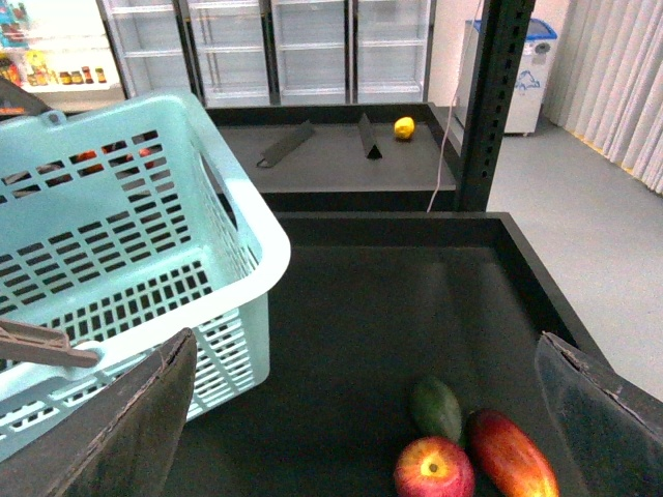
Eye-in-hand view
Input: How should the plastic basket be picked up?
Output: Grip it firmly by its rim or handle and lift it slowly so it stays level.
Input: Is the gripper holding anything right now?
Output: Nothing that can be seen
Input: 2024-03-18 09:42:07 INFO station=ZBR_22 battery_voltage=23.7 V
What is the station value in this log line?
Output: The station value is ZBR_22.
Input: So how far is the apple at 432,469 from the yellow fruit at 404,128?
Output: 1140 millimeters or so.
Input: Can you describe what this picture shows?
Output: A pale mint-green basket with slotted sides sits by some produce on a black surface, with shelves in the background.
